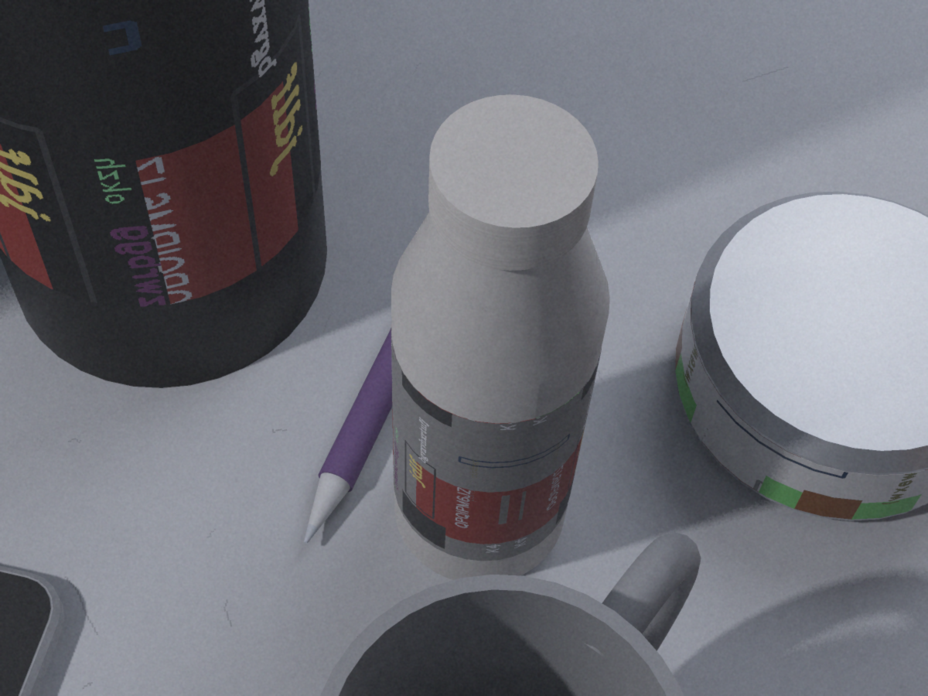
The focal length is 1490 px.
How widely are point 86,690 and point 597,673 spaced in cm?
13.4

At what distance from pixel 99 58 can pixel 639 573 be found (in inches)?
5.73

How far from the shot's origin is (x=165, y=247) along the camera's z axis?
34.7 cm

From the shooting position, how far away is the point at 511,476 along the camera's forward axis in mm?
323

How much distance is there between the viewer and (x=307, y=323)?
0.412 m

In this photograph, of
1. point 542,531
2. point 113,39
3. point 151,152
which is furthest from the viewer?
point 542,531

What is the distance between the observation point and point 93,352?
1.276ft

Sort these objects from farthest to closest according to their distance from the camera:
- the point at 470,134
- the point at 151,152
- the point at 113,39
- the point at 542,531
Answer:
the point at 542,531, the point at 151,152, the point at 113,39, the point at 470,134

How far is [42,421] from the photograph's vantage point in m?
0.394

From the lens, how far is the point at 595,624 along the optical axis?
0.905 ft

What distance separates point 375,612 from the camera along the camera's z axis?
36.9 cm

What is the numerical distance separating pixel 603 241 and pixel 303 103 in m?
0.114

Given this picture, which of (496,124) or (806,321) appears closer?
(496,124)

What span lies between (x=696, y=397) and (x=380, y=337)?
8.8cm

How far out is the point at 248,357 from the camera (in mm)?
402

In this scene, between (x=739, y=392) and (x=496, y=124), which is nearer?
(x=496, y=124)

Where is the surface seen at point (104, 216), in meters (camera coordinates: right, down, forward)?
(-0.081, -0.029, 0.335)

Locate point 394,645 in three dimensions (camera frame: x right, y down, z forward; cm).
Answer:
(-1.3, 5.6, 28.0)

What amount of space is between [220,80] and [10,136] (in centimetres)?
4.7

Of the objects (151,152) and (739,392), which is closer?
(151,152)

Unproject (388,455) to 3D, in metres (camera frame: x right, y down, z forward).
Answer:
(-0.020, 0.028, 0.392)

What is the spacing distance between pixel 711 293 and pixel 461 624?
0.427 ft

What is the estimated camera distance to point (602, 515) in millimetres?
385
